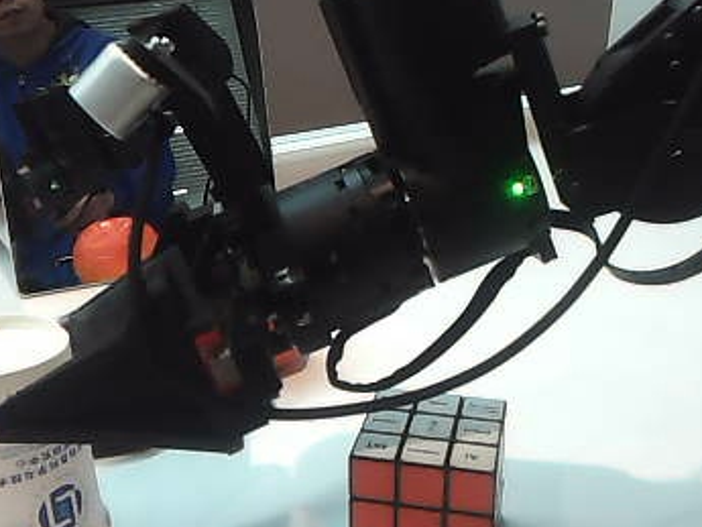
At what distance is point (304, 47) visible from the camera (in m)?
0.956

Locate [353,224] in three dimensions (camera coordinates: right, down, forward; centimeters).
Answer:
(0.1, -1.3, 31.9)

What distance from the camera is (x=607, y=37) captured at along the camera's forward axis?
50.09 inches

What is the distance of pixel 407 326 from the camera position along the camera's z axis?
1.960 ft

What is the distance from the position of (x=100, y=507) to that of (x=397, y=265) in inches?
6.03

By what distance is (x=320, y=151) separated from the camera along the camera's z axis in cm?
97.7

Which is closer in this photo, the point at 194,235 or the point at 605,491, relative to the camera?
the point at 194,235

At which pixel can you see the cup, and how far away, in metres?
(13, 489), 0.328 metres

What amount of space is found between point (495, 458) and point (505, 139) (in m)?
0.123

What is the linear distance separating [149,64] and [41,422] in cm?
12.0

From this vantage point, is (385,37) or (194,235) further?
(194,235)

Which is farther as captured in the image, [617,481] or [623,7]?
[623,7]

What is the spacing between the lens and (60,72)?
626 millimetres

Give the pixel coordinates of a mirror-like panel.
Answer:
(108,112)

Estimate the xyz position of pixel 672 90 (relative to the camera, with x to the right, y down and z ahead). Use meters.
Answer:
(0.105, -0.056, 0.299)

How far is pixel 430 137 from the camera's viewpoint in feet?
1.026

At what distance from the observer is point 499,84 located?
31.0 cm

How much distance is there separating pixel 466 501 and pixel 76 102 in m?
0.204

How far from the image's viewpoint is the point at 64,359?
33.5cm
